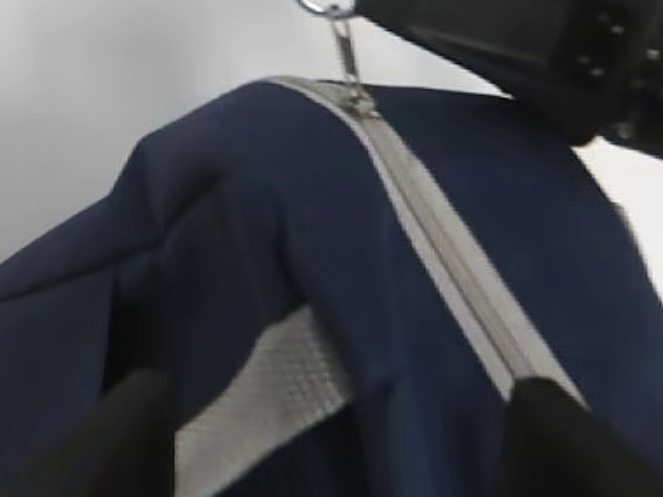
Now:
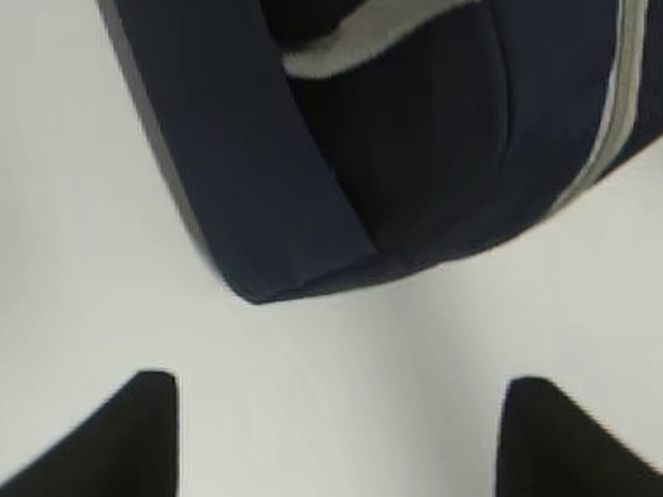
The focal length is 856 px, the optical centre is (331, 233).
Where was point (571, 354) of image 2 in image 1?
out of view
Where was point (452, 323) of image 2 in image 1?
out of view
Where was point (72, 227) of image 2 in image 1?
out of view
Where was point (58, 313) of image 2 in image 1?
out of view
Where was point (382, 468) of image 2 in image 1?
out of view
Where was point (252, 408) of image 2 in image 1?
out of view
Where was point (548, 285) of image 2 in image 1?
out of view
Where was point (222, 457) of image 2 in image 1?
out of view
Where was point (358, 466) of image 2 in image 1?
out of view
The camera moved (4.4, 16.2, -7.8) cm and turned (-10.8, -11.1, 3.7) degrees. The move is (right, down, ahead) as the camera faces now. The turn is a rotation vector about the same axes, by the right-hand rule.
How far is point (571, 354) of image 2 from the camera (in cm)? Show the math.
Same point in image 1: out of view, so can't triangulate
Depth ≈ 46.4 cm
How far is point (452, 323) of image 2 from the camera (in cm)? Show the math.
Same point in image 1: out of view, so can't triangulate
Depth ≈ 44.2 cm
